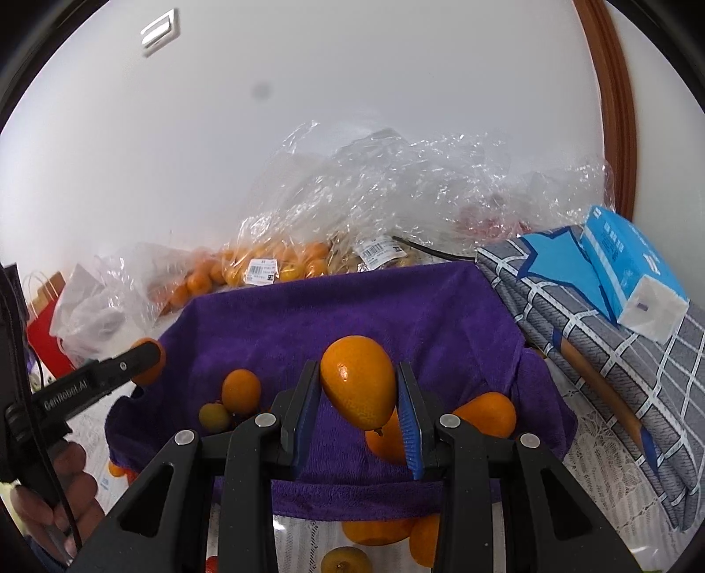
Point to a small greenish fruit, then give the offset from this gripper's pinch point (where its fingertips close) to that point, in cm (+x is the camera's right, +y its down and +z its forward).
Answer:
[214, 418], offset (-10.9, 5.2, 4.0)

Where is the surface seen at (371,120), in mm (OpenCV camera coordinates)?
(20, -258, 331)

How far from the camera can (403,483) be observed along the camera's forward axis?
4.17 inches

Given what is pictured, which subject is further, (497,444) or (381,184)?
(381,184)

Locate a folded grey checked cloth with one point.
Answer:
(617, 352)

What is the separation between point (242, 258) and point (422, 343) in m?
0.293

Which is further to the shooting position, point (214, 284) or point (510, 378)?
point (214, 284)

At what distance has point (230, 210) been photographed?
0.402 metres

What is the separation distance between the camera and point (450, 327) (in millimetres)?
225

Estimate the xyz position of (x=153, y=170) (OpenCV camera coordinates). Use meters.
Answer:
(-0.381, -0.241, 0.356)

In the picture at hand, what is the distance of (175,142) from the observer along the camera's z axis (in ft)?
1.092

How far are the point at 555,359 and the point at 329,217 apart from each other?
1.038 feet

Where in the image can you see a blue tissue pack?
[634, 273]

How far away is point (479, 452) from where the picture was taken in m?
0.062

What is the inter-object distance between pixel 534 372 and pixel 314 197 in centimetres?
34.4

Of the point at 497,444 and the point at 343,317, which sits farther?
the point at 343,317

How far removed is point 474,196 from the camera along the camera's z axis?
0.334 meters

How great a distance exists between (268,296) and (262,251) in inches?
4.40

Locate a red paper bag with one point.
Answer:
[41,331]

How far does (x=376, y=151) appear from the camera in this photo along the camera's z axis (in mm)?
344

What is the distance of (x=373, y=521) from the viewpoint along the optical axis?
0.381 feet
